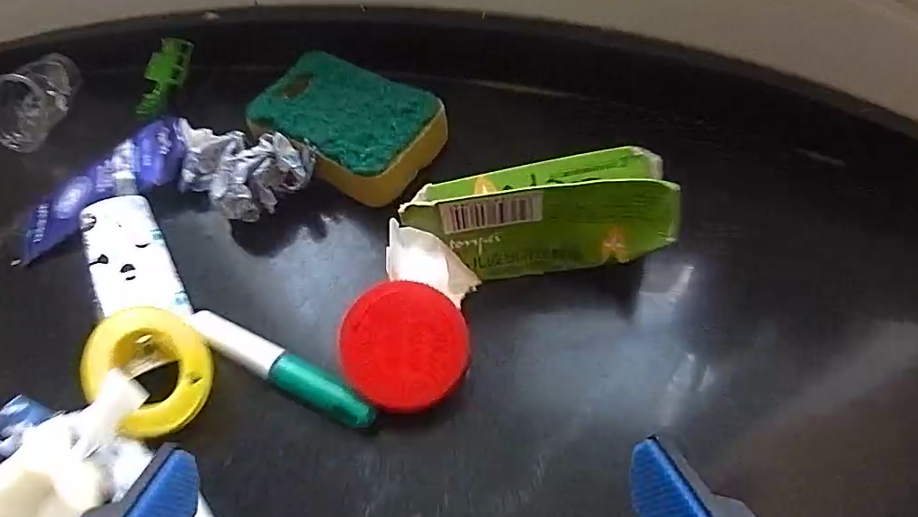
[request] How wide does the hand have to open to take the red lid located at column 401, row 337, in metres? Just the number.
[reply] 0.049
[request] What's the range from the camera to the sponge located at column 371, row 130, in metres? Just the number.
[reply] 0.259
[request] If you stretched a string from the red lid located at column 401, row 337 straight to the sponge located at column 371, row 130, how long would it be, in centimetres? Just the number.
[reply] 11.1
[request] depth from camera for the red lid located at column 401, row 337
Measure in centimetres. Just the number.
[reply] 20.6
